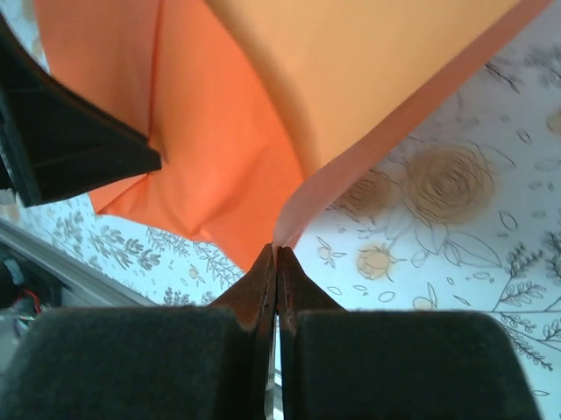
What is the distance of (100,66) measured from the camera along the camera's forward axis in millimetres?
277

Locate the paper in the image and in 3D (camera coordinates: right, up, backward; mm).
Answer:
[228,149], at (-34, 37, -215)

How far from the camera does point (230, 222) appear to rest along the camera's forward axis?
0.234 m

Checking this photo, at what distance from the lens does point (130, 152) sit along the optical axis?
0.227 meters

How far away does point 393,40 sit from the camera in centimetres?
16.4

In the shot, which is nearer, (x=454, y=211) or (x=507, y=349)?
(x=507, y=349)

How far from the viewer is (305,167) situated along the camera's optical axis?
0.660 feet

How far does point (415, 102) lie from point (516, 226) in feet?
0.235

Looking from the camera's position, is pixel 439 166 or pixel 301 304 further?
pixel 439 166

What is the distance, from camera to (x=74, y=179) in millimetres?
209

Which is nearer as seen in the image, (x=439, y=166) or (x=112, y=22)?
(x=439, y=166)

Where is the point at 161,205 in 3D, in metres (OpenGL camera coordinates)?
(-0.092, 0.003, -0.263)

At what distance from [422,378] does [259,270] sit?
82 mm

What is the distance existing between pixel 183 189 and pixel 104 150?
55 mm

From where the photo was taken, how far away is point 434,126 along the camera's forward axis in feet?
0.530

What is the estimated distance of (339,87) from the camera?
7.17 inches

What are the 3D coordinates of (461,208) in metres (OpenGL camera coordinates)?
(0.085, 0.000, -0.162)

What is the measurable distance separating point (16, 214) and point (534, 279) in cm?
52.8
